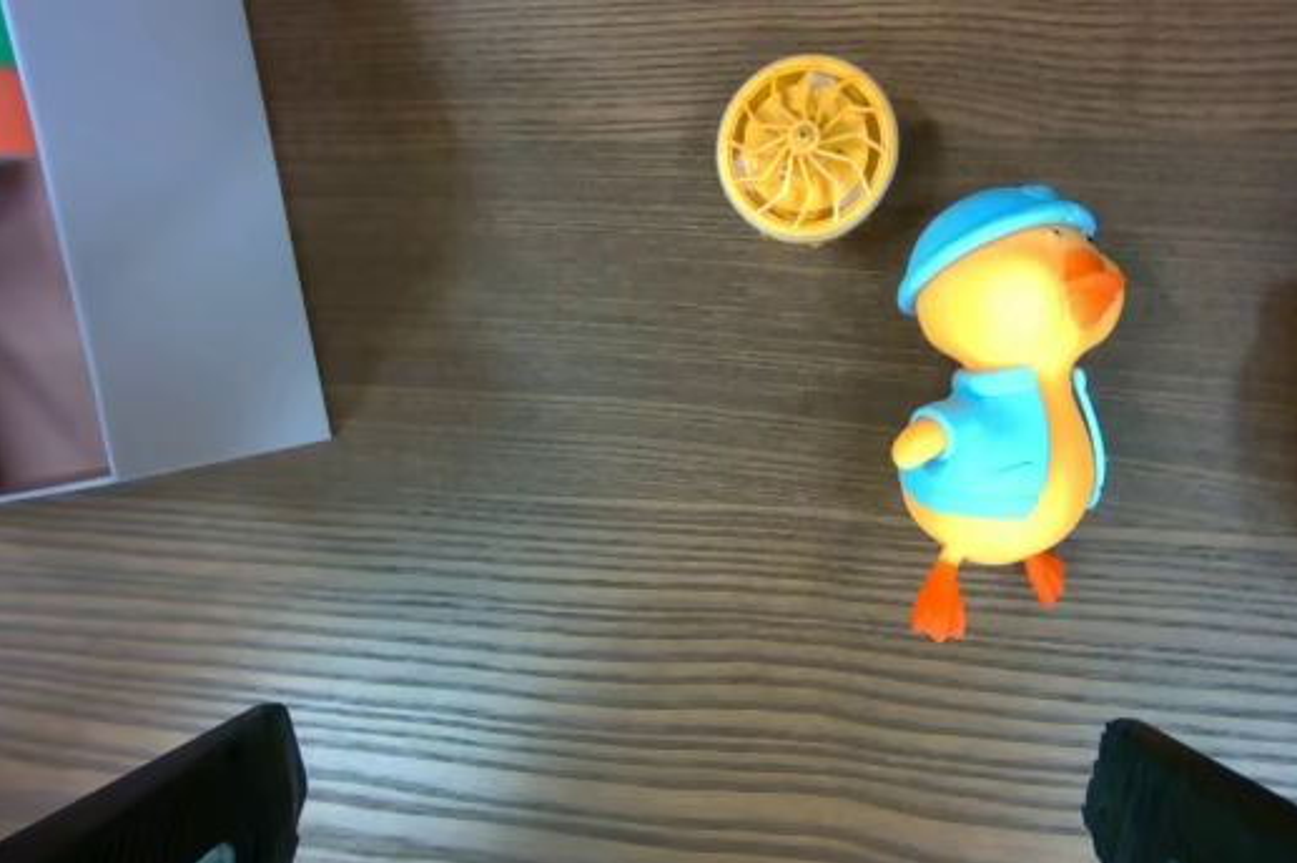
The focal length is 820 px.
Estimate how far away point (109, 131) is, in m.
0.22
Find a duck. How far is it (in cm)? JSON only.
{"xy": [1009, 292], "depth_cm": 20.6}
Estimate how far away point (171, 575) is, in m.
0.31
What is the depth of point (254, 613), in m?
0.31
